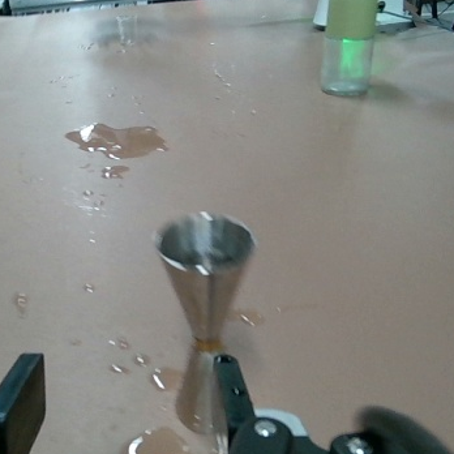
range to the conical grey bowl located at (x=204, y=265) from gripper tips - 15 centimetres
